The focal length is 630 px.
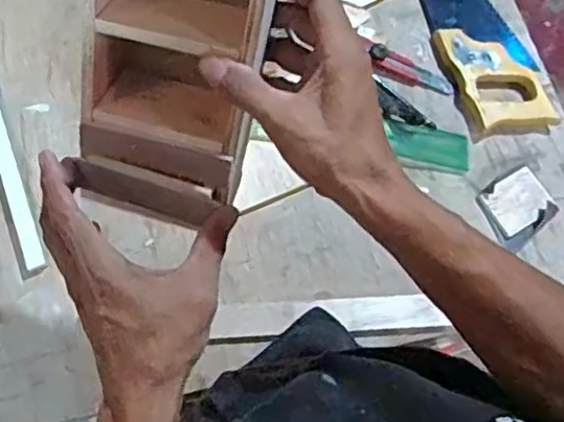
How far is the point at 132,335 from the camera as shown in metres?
0.383

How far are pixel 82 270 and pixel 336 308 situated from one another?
399 mm

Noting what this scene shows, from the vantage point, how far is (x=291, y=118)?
356 mm

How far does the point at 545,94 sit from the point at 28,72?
2.065 ft

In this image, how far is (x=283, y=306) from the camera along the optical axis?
70.8 cm

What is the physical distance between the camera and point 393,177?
37.9 centimetres

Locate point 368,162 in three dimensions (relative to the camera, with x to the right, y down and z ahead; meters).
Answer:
(0.047, -0.030, 0.372)

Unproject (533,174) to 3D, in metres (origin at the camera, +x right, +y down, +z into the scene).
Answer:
(0.281, -0.049, 0.789)

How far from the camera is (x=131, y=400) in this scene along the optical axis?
15.18 inches

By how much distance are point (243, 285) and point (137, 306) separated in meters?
0.337

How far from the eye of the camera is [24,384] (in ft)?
2.203

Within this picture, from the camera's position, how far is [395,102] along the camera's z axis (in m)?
0.775

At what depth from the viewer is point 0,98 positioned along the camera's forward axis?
2.330ft

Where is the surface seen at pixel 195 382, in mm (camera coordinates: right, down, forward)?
(-95, 172, 686)

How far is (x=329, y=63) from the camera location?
0.365 metres
